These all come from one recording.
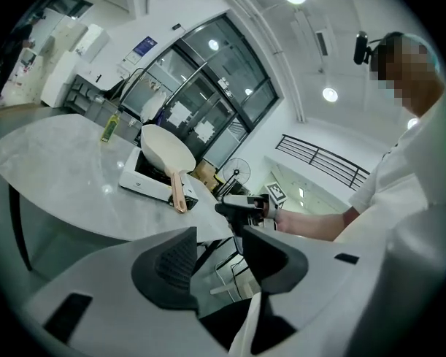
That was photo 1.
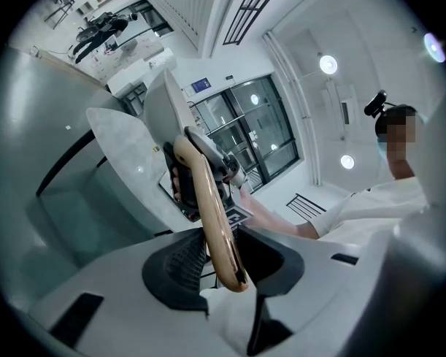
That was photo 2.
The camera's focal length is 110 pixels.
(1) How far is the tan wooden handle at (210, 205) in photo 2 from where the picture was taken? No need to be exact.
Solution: ~0.1 metres
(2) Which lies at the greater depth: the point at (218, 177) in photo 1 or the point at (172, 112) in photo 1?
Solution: the point at (218, 177) in photo 1
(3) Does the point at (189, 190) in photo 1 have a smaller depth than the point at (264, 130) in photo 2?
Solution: yes
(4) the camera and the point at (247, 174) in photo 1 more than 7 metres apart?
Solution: no
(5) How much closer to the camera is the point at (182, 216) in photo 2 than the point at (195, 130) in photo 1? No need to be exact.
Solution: 2.2 metres
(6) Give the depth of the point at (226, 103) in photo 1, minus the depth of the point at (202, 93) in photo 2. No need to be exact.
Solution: 0.4 metres
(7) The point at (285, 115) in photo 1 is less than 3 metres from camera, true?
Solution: no
